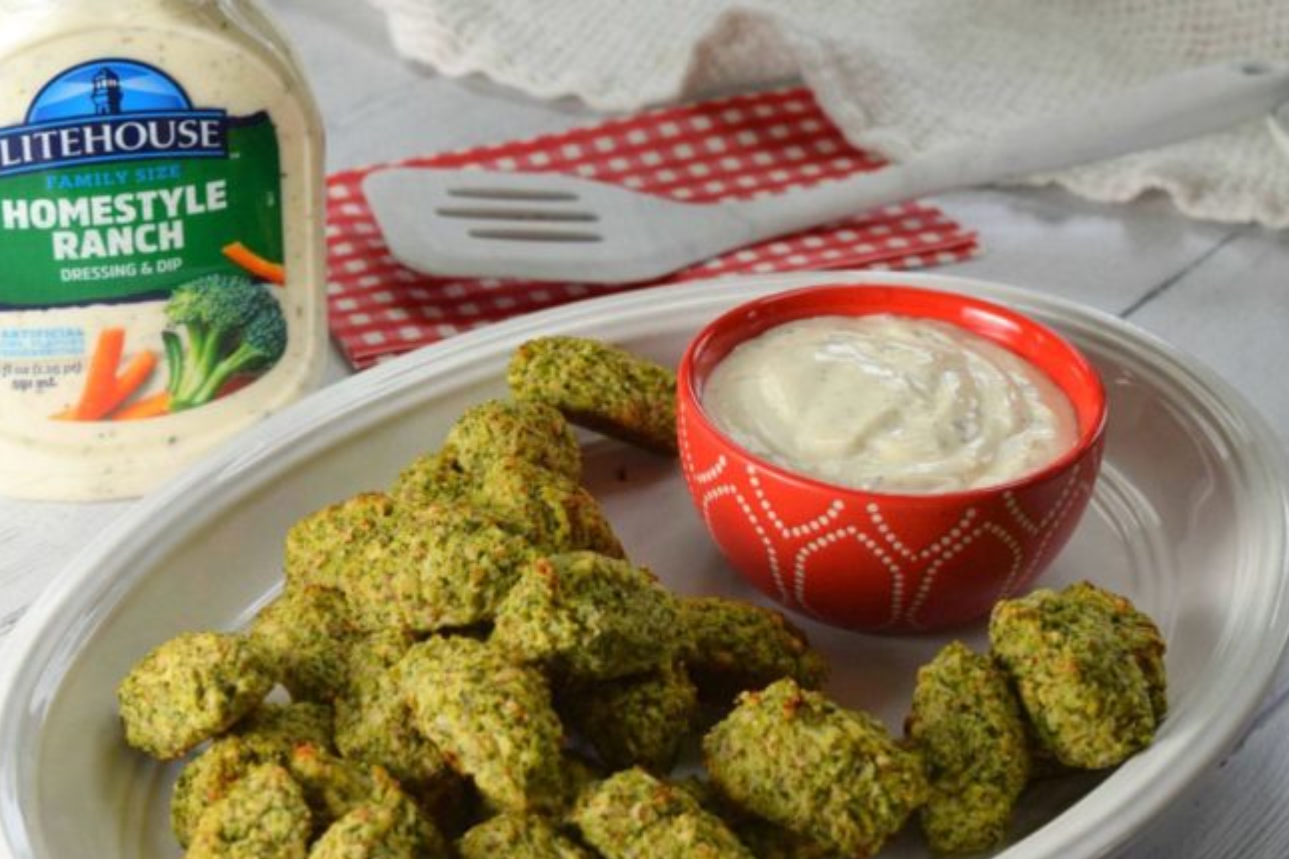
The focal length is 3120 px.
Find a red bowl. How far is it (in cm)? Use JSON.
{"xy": [886, 530], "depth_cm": 66.3}
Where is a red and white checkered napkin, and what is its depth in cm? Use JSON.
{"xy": [646, 166], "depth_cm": 90.4}
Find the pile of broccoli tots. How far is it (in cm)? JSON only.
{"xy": [566, 730], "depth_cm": 64.0}
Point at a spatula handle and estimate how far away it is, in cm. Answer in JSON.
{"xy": [1044, 142], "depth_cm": 86.9}
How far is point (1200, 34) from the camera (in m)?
0.977
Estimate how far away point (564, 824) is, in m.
0.608
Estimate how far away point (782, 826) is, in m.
0.613
